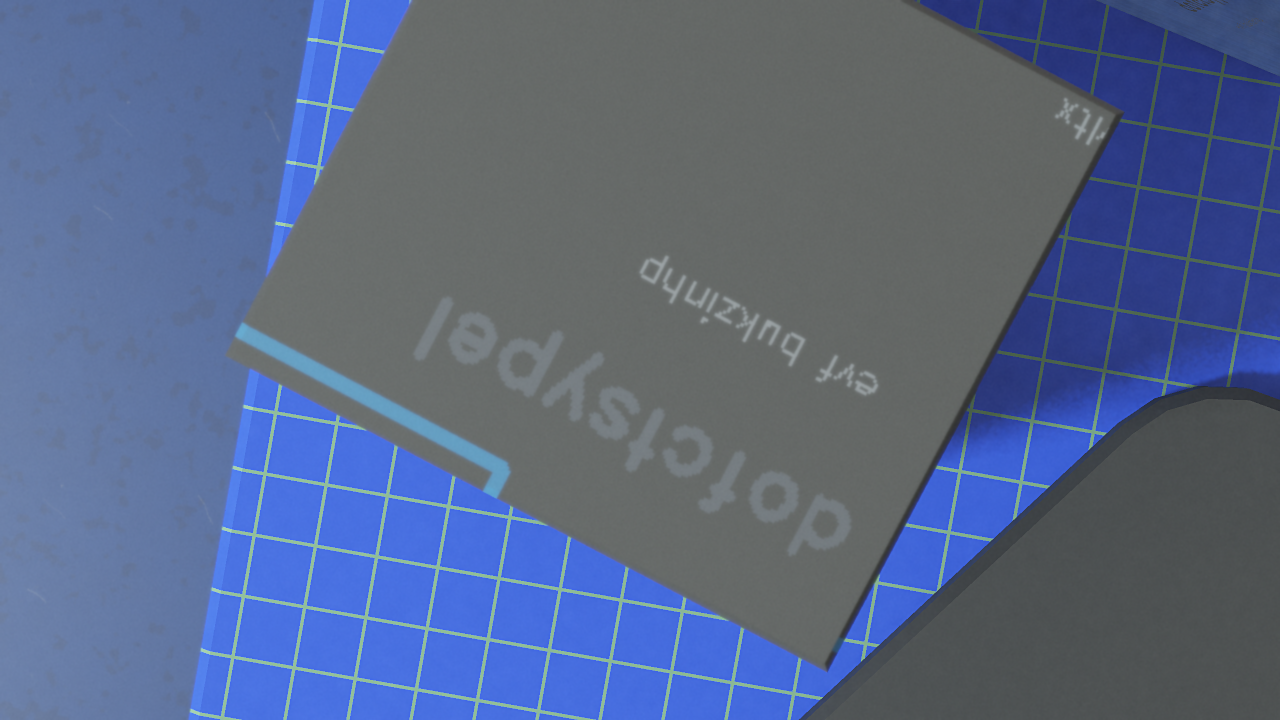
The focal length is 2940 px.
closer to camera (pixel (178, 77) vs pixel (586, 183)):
pixel (586, 183)
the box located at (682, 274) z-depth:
30.6 cm
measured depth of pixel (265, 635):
52.8 cm
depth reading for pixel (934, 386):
30.6 cm
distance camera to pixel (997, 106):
30.5 cm
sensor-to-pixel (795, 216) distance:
30.5 cm
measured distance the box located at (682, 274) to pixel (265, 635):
24.1 cm
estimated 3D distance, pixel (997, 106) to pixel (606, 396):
5.1 cm
